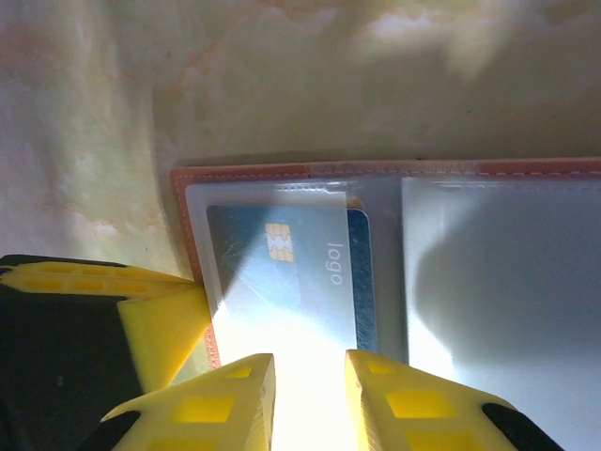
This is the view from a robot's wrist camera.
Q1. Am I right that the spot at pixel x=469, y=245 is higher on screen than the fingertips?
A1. Yes.

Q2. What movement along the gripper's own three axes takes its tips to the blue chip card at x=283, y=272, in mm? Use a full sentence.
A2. To bring the fingertips to the blue chip card at x=283, y=272, the gripper must move 8 mm to the left, 11 mm up and 28 mm forward.

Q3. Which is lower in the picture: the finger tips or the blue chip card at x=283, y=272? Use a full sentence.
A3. The finger tips are lower in the picture.

